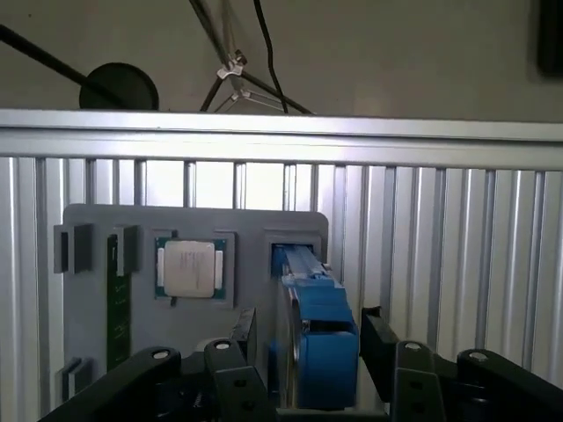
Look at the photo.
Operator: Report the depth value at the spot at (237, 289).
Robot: The camera is 10.6 in from the spot at (237, 289).
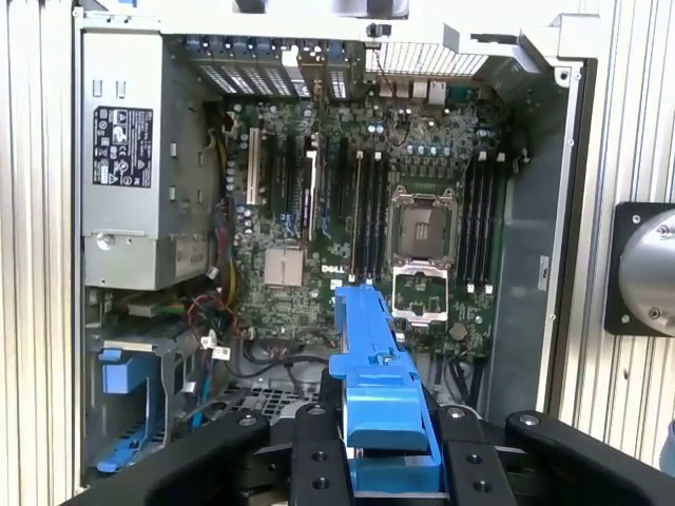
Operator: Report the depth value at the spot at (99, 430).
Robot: The camera is 15.7 in from the spot at (99, 430).
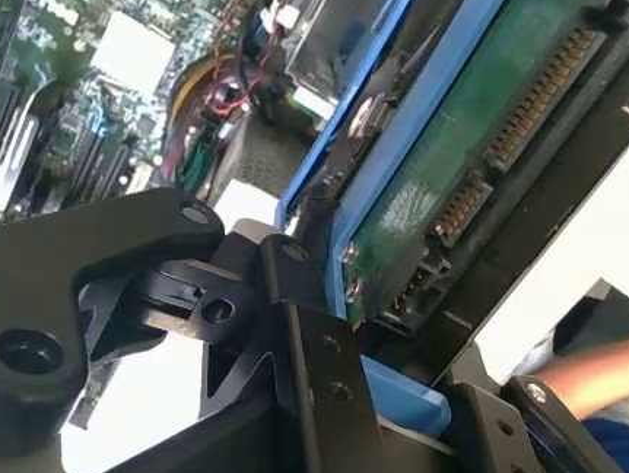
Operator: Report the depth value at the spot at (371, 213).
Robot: The camera is 5.2 in from the spot at (371, 213).
